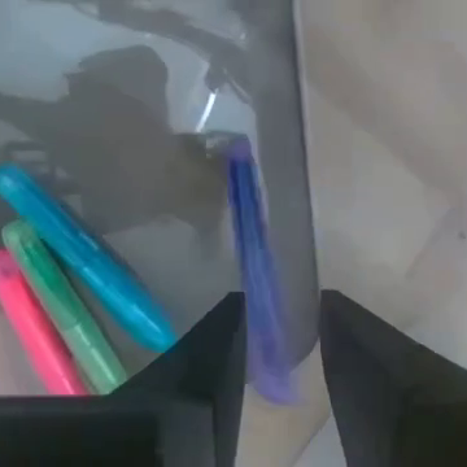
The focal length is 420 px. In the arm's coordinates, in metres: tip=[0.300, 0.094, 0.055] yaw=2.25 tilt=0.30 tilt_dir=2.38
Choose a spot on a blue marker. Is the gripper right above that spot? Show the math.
Blue marker: pixel (79, 253)
Spot straight below the gripper: (221, 231)
Gap right in the image ≈ -0.054 m
Gap up in the image ≈ -0.001 m
Image right, in the arm's axes = (cos(yaw), sin(yaw)) = (cos(2.25), sin(2.25)) = (-0.628, 0.778)
Image up, in the arm's axes = (-sin(yaw), cos(yaw)) = (-0.778, -0.628)
Move = gap right × image right + gap up × image up = -0.054 × (-0.628, 0.778) + (-0.001) × (-0.778, -0.628) = (0.035, -0.041) m
New position = tip + move = (0.300, 0.094) + (0.035, -0.041) = (0.335, 0.053) m
Length of the move = √(0.035² + (-0.041)²) = 0.054 m
Lined up (within 0.02 m)? 0.054 ≥ 0.02, so no
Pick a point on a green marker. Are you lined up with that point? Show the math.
Green marker: pixel (73, 311)
Spot straight below the gripper: (221, 231)
Gap right in the image ≈ -0.058 m
Gap up in the image ≈ -0.024 m
Image right, in the arm's axes = (cos(yaw), sin(yaw)) = (cos(2.25), sin(2.25)) = (-0.628, 0.778)
Image up, in the arm's axes = (-sin(yaw), cos(yaw)) = (-0.778, -0.628)
Move = gap right × image right + gap up × image up = -0.058 × (-0.628, 0.778) + (-0.024) × (-0.778, -0.628) = (0.055, -0.030) m
New position = tip + move = (0.300, 0.094) + (0.055, -0.030) = (0.355, 0.064) m
Length of the move = √(0.055² + (-0.030)²) = 0.063 m
Lined up (within 0.02 m)? 0.063 ≥ 0.02, so no
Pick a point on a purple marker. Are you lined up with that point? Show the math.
Purple marker: pixel (254, 247)
Spot straight below the gripper: (221, 231)
Gap right in the image ≈ 0.014 m
Gap up in the image ≈ -0.008 m
Image right, in the arm's axes = (cos(yaw), sin(yaw)) = (cos(2.25), sin(2.25)) = (-0.628, 0.778)
Image up, in the arm's axes = (-sin(yaw), cos(yaw)) = (-0.778, -0.628)
Move = gap right × image right + gap up × image up = 0.014 × (-0.628, 0.778) + (-0.008) × (-0.778, -0.628) = (-0.003, 0.016) m
New position = tip + move = (0.300, 0.094) + (-0.003, 0.016) = (0.297, 0.110) m
Length of the move = √((-0.003)² + 0.016²) = 0.016 m
Lined up (within 0.02 m)? 0.016 < 0.02, so yes
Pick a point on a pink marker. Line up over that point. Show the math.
Pink marker: pixel (27, 318)
Spot straight below the gripper: (221, 231)
Gap right in the image ≈ -0.074 m
Gap up in the image ≈ -0.025 m
Image right, in the arm's axes = (cos(yaw), sin(yaw)) = (cos(2.25), sin(2.25)) = (-0.628, 0.778)
Image up, in the arm's axes = (-sin(yaw), cos(yaw)) = (-0.778, -0.628)
Move = gap right × image right + gap up × image up = -0.074 × (-0.628, 0.778) + (-0.025) × (-0.778, -0.628) = (0.066, -0.042) m
New position = tip + move = (0.300, 0.094) + (0.066, -0.042) = (0.366, 0.052) m
Length of the move = √(0.066² + (-0.042)²) = 0.078 m
Lined up already (within 0.02 m)? 0.078 ≥ 0.02, so no
